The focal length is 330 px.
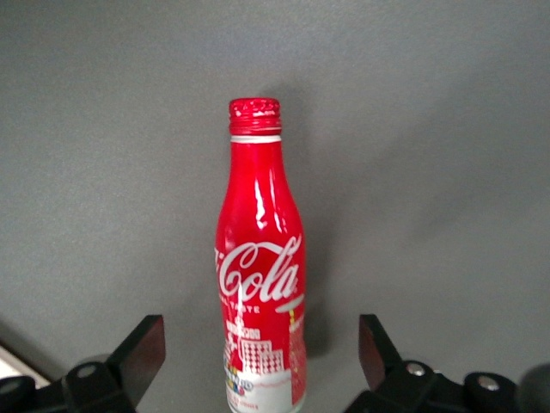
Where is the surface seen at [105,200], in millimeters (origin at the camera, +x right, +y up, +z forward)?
(-112, 4, 212)

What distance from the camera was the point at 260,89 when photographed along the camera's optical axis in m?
0.198

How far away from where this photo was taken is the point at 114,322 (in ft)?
0.752

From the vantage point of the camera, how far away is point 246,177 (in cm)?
16.4

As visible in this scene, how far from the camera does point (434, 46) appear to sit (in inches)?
7.58

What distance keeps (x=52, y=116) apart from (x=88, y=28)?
0.185 ft

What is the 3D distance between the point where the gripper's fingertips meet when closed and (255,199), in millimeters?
58

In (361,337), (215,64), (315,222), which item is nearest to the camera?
(361,337)

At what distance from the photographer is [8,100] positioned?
0.647 feet

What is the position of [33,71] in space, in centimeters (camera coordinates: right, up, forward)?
(-14.5, 8.0, 19.4)

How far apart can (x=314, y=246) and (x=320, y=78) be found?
0.105m

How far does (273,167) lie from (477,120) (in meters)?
0.133

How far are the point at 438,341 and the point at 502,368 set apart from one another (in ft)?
0.176

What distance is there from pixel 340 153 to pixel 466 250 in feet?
0.352

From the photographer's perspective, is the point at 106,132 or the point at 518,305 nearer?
the point at 106,132

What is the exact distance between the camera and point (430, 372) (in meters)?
0.093

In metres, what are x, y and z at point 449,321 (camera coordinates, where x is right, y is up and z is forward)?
(0.119, -0.080, 0.229)

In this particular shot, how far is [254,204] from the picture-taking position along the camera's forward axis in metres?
0.163

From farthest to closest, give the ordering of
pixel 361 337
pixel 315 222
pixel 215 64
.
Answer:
pixel 315 222, pixel 215 64, pixel 361 337

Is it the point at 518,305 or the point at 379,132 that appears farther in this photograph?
the point at 518,305

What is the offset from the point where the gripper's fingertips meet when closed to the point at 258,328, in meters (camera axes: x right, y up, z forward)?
(-0.001, -0.009, 0.016)

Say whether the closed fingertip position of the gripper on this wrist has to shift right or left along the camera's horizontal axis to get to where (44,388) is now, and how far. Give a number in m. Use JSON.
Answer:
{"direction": "left", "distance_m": 0.063}

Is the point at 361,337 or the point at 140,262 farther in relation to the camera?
the point at 140,262

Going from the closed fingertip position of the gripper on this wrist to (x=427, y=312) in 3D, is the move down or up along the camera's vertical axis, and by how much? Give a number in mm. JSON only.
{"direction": "down", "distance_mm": 20}

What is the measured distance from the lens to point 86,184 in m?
0.210

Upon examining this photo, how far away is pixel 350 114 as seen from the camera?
20.2 centimetres

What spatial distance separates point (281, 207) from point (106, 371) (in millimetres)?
99
